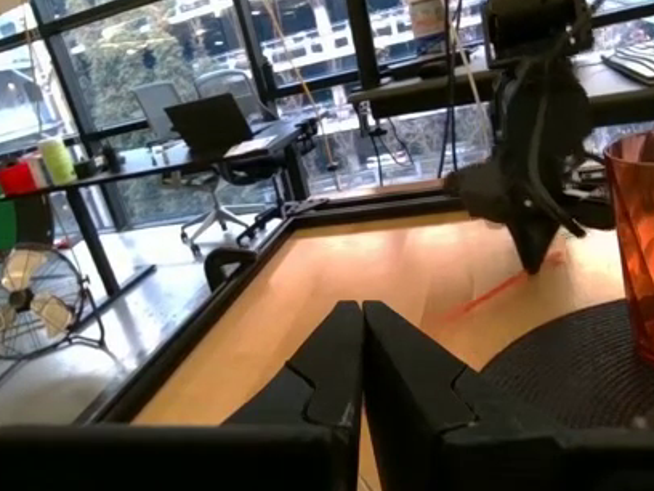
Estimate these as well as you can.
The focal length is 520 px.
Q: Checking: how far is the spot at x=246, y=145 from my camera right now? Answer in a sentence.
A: The spot at x=246, y=145 sits about 7.2 feet away.
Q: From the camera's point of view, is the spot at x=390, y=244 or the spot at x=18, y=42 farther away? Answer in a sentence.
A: My answer is the spot at x=18, y=42.
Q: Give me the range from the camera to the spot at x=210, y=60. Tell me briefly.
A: Estimated at 11.3 feet.
